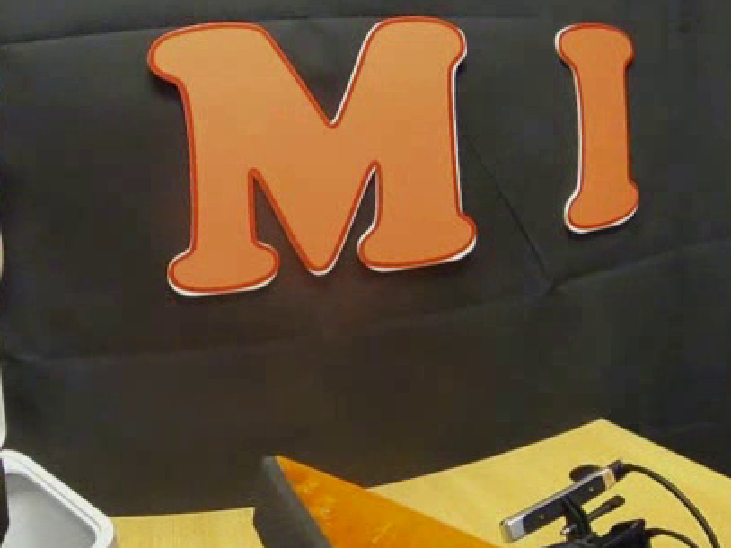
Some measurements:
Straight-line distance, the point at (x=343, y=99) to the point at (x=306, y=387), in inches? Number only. 15.2
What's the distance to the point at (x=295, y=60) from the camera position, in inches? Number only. 24.1
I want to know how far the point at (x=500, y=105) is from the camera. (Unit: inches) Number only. 27.7
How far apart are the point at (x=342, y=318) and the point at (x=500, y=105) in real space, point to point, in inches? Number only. 14.1
